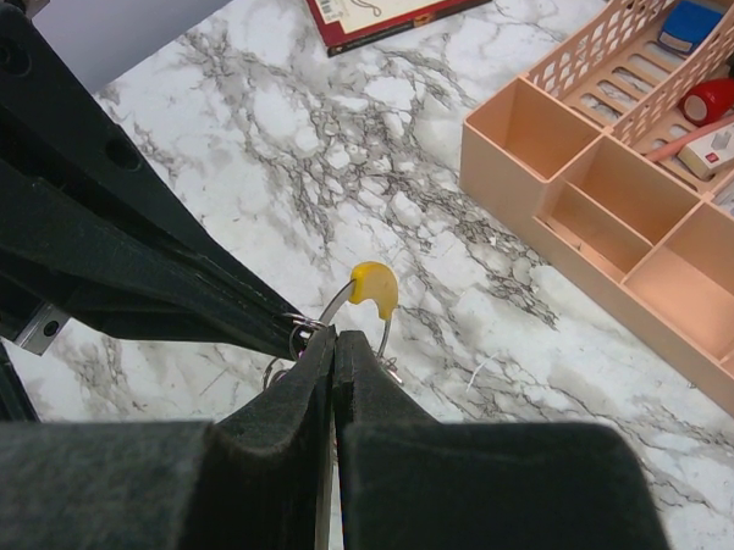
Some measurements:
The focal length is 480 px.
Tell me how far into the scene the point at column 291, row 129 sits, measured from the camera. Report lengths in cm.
50 cm or so.
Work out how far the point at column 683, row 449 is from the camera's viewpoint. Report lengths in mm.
Approximately 337 mm.
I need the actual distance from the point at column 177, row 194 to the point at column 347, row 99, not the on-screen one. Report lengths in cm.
Around 20 cm, point to point.
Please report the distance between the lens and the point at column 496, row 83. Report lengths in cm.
The depth is 49 cm.
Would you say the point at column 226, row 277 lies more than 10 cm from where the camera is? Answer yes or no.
Yes.
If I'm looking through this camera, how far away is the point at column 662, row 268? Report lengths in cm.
Its depth is about 37 cm.
